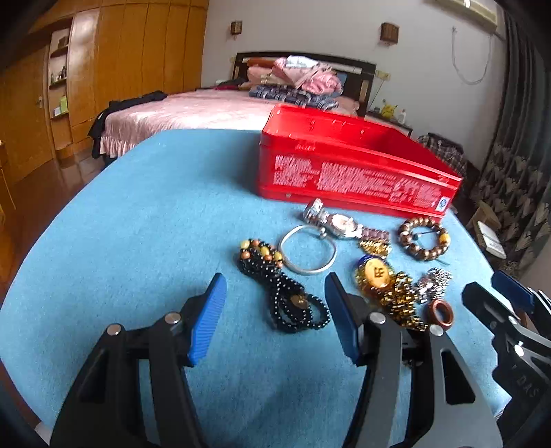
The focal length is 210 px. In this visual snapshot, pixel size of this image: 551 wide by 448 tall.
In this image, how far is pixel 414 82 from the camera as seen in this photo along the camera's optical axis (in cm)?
147.7

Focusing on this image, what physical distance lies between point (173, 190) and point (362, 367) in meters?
0.235

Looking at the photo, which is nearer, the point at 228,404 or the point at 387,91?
the point at 228,404

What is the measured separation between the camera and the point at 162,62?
2.092 m

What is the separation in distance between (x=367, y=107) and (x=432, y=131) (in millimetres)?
776

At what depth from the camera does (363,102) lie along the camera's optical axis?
1865 millimetres

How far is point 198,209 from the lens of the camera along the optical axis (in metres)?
0.190

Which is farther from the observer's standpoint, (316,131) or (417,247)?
(316,131)

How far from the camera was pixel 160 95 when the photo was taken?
1.371 m

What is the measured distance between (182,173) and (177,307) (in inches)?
7.15

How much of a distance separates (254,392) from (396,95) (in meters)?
2.526

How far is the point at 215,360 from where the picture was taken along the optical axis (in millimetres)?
93

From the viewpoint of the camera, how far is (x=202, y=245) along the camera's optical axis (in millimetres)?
157

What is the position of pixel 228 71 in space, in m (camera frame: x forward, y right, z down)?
(2.540, -0.732, -2.365)

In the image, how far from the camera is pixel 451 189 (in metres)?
0.185

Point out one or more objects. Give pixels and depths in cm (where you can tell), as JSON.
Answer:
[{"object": "long black bead string", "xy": [282, 289]}, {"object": "thin silver bangle", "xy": [307, 253]}, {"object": "amber pendant", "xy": [386, 289], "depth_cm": 12.9}]

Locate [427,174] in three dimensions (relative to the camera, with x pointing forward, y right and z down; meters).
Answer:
(0.178, 0.160, -0.054)

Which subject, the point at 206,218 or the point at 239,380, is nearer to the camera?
the point at 239,380
